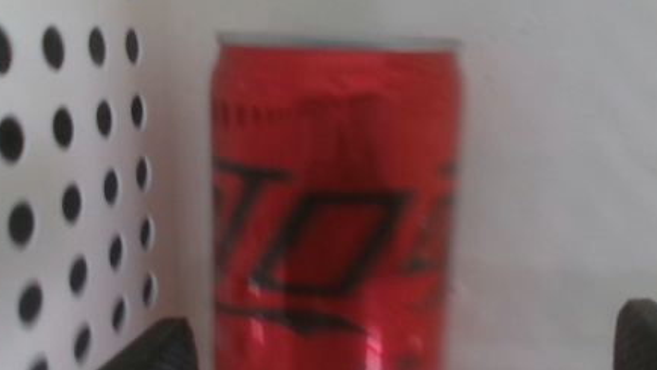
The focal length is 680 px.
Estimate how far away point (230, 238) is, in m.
0.155
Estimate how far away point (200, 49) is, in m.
0.200
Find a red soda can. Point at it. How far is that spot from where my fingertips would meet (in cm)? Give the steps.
Where the fingertips would meet: at (412, 364), depth ≈ 11.9 cm
Red soda can: at (336, 241), depth ≈ 15.0 cm
Forward = object depth − fingertip depth = 15.0 − 11.9 = 3.1 cm
Right of the fingertips ≈ -1.6 cm
Down from the fingertips ≈ -1.9 cm
Total distance = √(forward² + right² + down²) = √(3.1² + (-1.6)² + (-1.9)²) = 4.0 cm
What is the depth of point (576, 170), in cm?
19.3
